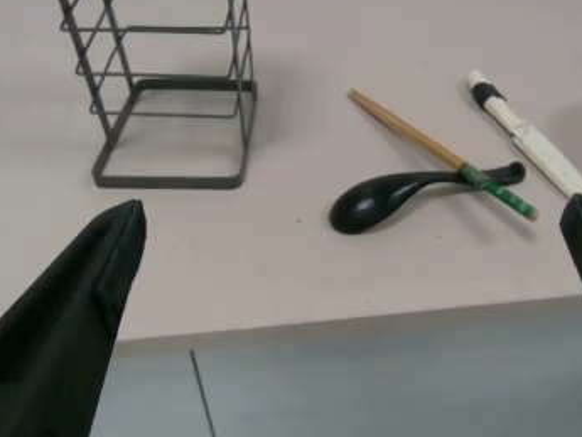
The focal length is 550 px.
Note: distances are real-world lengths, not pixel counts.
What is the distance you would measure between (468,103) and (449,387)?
267 mm

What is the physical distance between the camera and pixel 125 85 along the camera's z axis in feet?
1.810

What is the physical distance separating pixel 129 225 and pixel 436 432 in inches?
17.66

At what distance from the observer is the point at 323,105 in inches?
20.76

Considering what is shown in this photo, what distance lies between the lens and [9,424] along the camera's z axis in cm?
7.1

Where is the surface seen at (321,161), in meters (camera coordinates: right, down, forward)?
(0.025, -0.047, 0.458)

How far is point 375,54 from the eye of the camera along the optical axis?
608 millimetres

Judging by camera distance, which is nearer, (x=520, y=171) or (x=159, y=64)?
(x=520, y=171)

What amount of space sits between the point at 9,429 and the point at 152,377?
12.61 inches

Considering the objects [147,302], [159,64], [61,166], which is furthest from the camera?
[159,64]

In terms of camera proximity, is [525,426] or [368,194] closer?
[368,194]

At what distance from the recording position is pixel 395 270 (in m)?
0.365

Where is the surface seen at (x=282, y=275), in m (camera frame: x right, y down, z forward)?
(-0.005, 0.038, 0.365)

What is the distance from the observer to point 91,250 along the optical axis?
10.8 cm

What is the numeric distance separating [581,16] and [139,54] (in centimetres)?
53.9

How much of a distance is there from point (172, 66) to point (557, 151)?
38.2 centimetres

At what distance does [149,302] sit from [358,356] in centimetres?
14.6

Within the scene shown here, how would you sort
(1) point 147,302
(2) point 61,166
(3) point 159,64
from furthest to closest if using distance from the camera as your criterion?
(3) point 159,64 → (2) point 61,166 → (1) point 147,302

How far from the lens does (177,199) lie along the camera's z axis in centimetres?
42.4

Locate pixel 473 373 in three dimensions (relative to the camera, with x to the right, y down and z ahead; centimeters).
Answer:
(14.2, 12.1, 41.9)

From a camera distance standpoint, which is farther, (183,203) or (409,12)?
(409,12)

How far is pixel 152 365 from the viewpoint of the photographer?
365 mm

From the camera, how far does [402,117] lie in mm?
510
